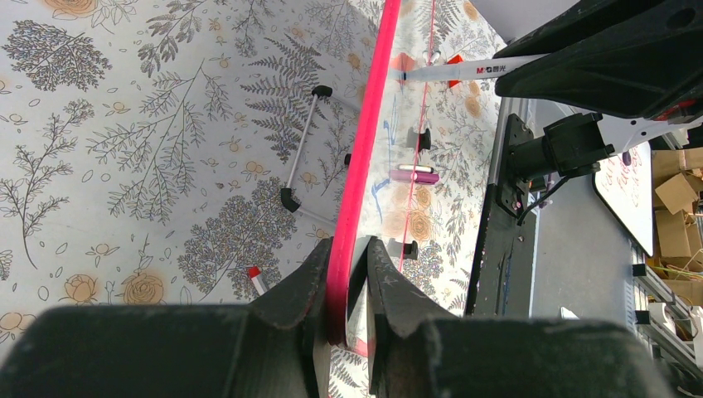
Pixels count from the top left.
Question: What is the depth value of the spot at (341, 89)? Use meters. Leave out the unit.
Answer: 0.434

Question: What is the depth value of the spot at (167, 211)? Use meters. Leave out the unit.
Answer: 0.293

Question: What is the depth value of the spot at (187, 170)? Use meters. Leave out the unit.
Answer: 0.310

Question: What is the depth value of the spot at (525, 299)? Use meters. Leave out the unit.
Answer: 0.545

